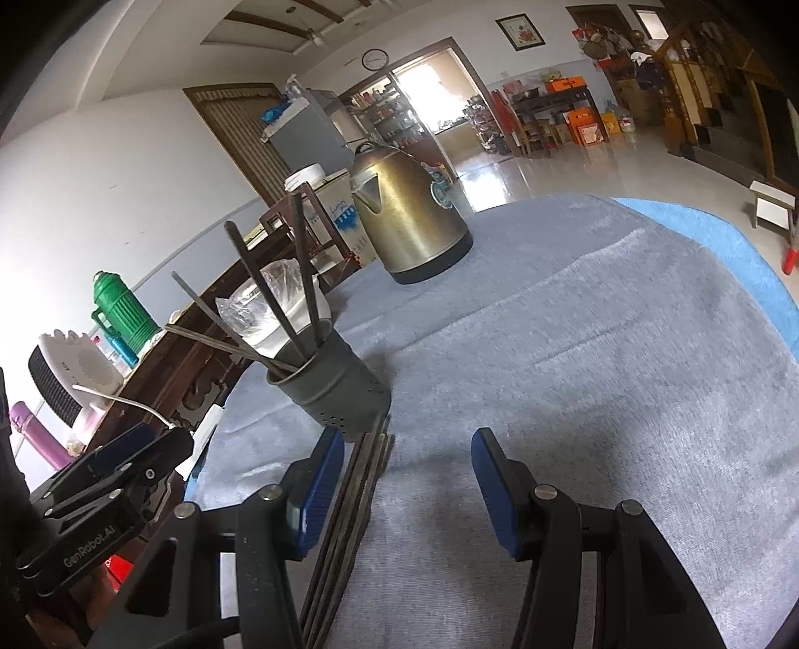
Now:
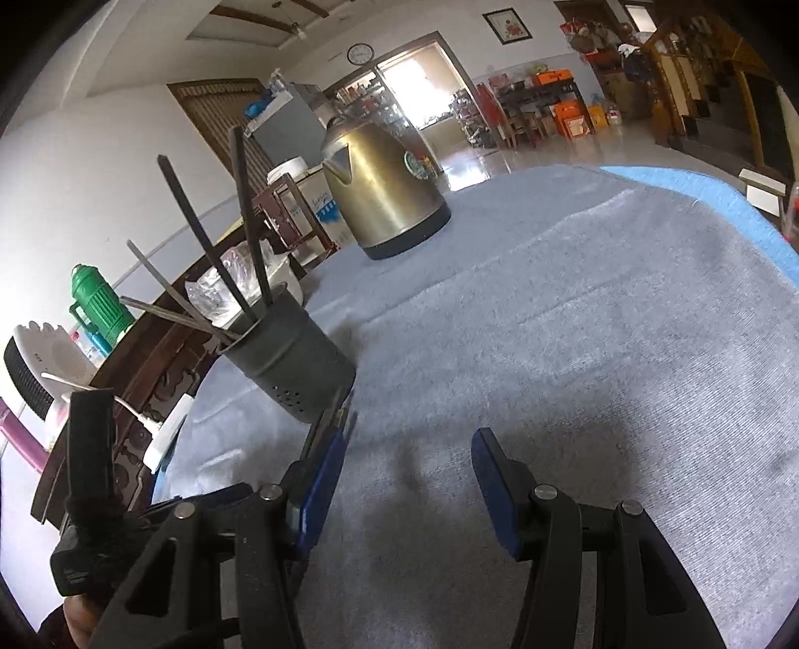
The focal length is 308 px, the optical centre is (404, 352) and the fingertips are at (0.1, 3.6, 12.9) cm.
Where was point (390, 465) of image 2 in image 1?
[427, 482]
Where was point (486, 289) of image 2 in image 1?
[507, 327]
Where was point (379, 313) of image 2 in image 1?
[410, 342]
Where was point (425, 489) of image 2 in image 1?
[456, 503]
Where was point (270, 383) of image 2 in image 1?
[318, 410]
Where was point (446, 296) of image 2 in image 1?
[471, 331]
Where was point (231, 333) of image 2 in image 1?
[280, 362]
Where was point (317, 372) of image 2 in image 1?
[359, 400]
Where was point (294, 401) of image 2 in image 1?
[339, 425]
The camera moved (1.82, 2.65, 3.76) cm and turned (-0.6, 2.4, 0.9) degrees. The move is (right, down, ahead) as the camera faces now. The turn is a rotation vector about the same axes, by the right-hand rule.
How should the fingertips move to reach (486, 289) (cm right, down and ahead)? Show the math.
Same point in image 1: (507, 327)
Lens distortion: small
With the camera's turn undone = (507, 327) rotated by (0.6, -2.4, -0.9) degrees = (493, 323)
Parallax in y = 323 - 289 = 34 px
Pixels from centre = 323 - 352 = -29 px
Depth = (focal length * move down - pixels from centre * move ahead) / parallax = (308 * 2.65 - (-29) * 3.76) / 34 = (816.2 - (-109.04)) / 34 = 925.24 / 34 = 27.2 cm
Right of the camera: about 7.5 cm
Down from the camera: about -5.8 cm
Offset = (right, down, depth) - fingertips = (7.5, -5.8, 27.2) - (0.1, 3.6, 12.9) = (7.4, -9.4, 14.3) cm
If I closed now, would that point be between the fingertips? no
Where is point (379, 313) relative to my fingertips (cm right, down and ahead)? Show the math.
Same point in image 1: (410, 342)
Lens distortion: small
With the camera's turn undone = (410, 342) rotated by (0.6, -2.4, -0.9) degrees = (397, 339)
Parallax in y = 339 - 313 = 26 px
Pixels from centre = 339 - 352 = -13 px
Depth = (focal length * move down - pixels from centre * move ahead) / parallax = (308 * 2.65 - (-13) * 3.76) / 26 = (816.2 - (-48.88)) / 26 = 865.08 / 26 = 33.3 cm
Right of the camera = (x - centre x) * depth / focal length = (379 - 404) * 33.3 / 308 = -2.7 cm
Down from the camera = (y - centre y) * depth / focal length = (313 - 352) * 33.3 / 308 = -4.2 cm
Offset = (right, down, depth) - fingertips = (-2.7, -4.2, 33.3) - (0.1, 3.6, 12.9) = (-2.8, -7.8, 20.4) cm
If I closed now, would that point be between the fingertips? no
